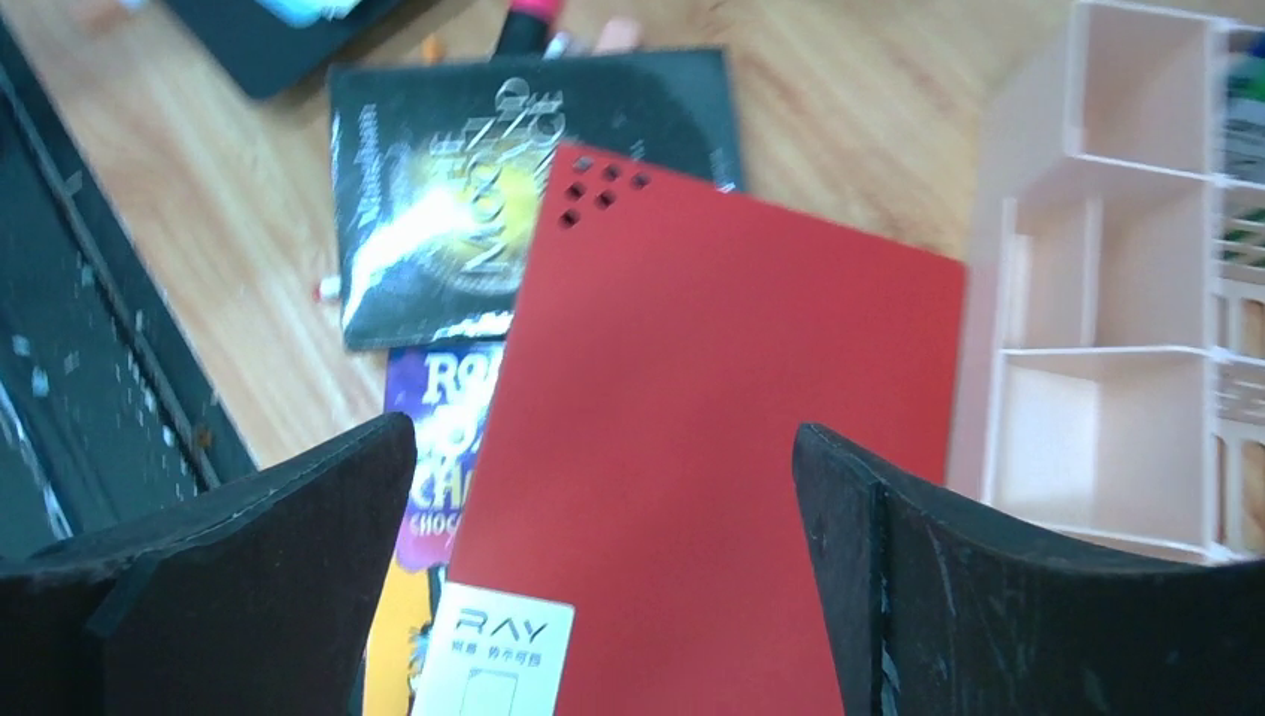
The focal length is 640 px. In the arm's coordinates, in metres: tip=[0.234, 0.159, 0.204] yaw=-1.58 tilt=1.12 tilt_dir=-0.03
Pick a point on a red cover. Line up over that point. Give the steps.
Red cover: pixel (727, 319)
Going straight down, the gripper lands at: (603, 470)
Error right in the image ≈ 0.061 m
Error up in the image ≈ 0.074 m
Image right, in the arm's axes = (cos(yaw), sin(yaw)) = (cos(-1.58), sin(-1.58)) = (-0.009, -1.000)
Image up, in the arm's axes = (-sin(yaw), cos(yaw)) = (1.000, -0.009)
Move = error right * image right + error up * image up = 0.061 * (-0.009, -1.000) + 0.074 * (1.000, -0.009) = (0.073, -0.062) m
Target = tip + move = (0.234, 0.159) + (0.073, -0.062) = (0.307, 0.097) m
Length of the move = sqrt(0.073^2 + (-0.062)^2) = 0.096 m
Already lined up (within 0.02 m)? 0.096 >= 0.02, so no
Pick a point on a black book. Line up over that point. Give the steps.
Black book: pixel (449, 130)
Going straight down, the gripper lands at: (603, 470)
Error right in the image ≈ -0.082 m
Error up in the image ≈ 0.177 m
Image right, in the arm's axes = (cos(yaw), sin(yaw)) = (cos(-1.58), sin(-1.58)) = (-0.009, -1.000)
Image up, in the arm's axes = (-sin(yaw), cos(yaw)) = (1.000, -0.009)
Move = error right * image right + error up * image up = -0.082 * (-0.009, -1.000) + 0.177 * (1.000, -0.009) = (0.178, 0.080) m
Target = tip + move = (0.234, 0.159) + (0.178, 0.080) = (0.412, 0.239) m
Length of the move = sqrt(0.178^2 + 0.080^2) = 0.195 m
Already lined up (within 0.02 m)? 0.195 >= 0.02, so no
